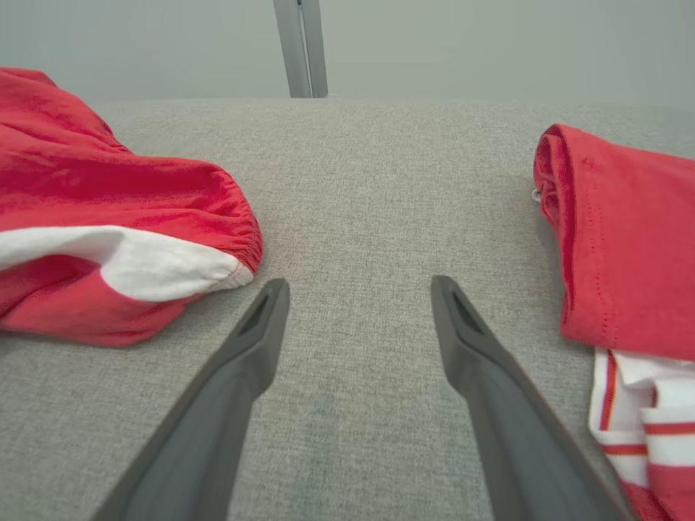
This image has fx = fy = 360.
Camera-to-point at (468, 383) range, in m? Just the number. 0.081
Which one is closer up, the point at (331, 361) or the point at (77, 159)? point at (331, 361)
Could you check which is nearer to the camera, the point at (45, 354) or the point at (679, 415)? point at (679, 415)
what depth is the point at (98, 208) at
Use m. Just the number. 0.176
Say the depth of the point at (545, 113). Use m. Just the number. 0.312
Tell me the distance between the point at (98, 208) and the point at (679, 415). Use m. Just the number. 0.250
